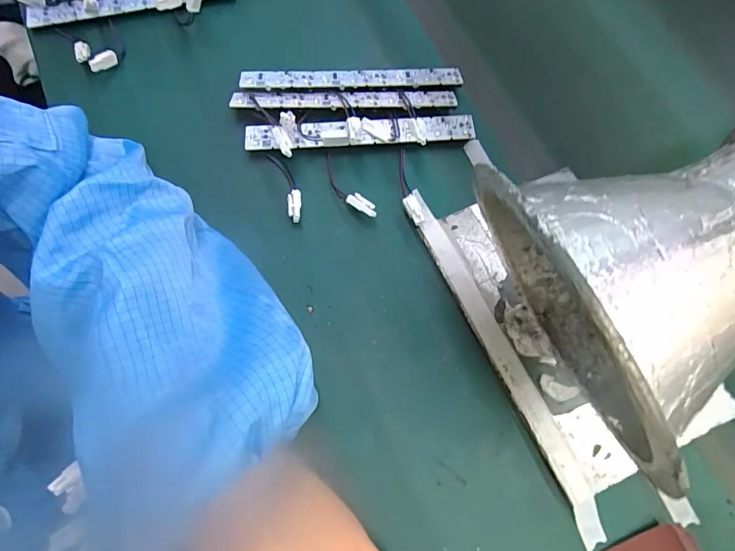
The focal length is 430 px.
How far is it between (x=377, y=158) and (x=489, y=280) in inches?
5.33

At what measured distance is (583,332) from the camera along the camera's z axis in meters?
0.283

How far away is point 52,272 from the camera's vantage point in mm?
221

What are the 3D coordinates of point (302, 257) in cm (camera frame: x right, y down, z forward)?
(-5.2, -1.4, 33.8)

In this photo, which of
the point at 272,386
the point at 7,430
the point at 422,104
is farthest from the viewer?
the point at 422,104

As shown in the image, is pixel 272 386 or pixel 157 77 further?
pixel 157 77

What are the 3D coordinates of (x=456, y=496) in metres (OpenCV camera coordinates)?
(0.059, 0.149, 0.289)

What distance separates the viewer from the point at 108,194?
0.800ft

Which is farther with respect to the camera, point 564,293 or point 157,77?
point 157,77

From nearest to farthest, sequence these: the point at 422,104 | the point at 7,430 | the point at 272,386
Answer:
the point at 272,386, the point at 7,430, the point at 422,104

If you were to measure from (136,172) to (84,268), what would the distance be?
0.235 ft

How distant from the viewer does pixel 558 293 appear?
0.288m

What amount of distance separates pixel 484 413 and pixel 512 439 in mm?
25

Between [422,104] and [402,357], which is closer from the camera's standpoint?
[402,357]

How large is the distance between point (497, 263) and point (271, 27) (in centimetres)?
50.6

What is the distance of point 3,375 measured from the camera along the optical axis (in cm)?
27.7

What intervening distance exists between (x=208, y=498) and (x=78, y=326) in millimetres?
121

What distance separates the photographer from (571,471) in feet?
0.941

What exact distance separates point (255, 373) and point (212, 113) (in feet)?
0.866

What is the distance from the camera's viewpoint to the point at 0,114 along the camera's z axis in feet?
0.765

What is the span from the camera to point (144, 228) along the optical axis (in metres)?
0.242

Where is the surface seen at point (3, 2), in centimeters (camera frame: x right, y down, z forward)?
(-78.6, -59.0, 89.7)

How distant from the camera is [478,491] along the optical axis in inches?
11.38
